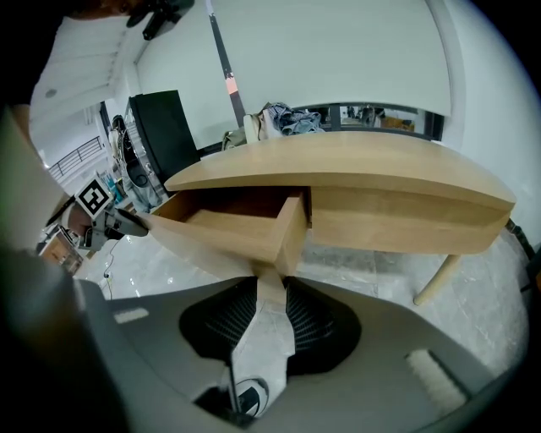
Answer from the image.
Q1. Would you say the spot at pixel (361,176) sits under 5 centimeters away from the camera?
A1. no

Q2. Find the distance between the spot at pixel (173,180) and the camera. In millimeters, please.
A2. approximately 276 millimeters

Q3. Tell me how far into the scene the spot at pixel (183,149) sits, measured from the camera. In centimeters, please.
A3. approximately 79.3 centimeters

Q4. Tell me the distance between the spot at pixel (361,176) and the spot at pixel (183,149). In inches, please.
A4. approximately 44.5 inches

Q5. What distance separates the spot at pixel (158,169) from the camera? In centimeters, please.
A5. approximately 67.2 centimeters

